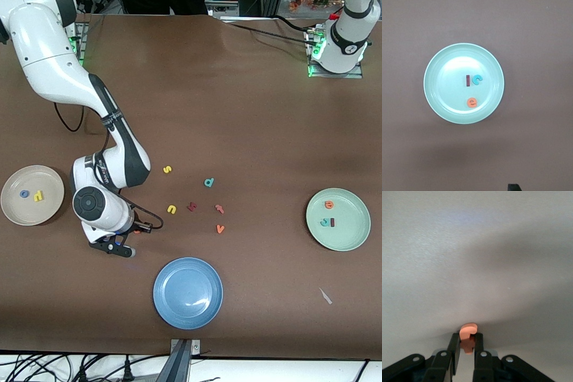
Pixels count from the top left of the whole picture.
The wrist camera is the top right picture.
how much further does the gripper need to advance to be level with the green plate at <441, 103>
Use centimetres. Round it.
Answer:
38
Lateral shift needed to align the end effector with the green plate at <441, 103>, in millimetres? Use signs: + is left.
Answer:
34
